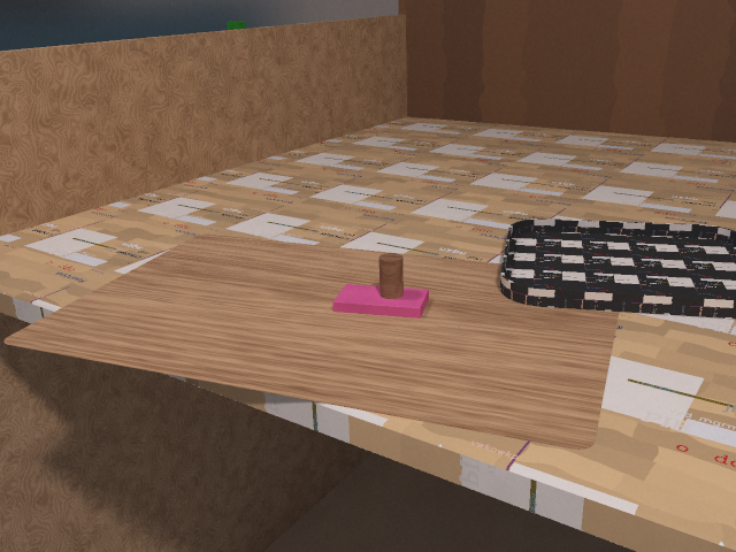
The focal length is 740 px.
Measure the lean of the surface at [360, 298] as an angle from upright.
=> Roughly 88°
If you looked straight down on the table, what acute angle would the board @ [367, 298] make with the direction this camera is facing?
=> Roughly 75°
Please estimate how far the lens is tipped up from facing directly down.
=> Roughly 69°
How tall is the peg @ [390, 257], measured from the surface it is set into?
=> Roughly 1.6 inches
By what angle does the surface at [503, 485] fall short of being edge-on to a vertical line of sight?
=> Roughly 0°
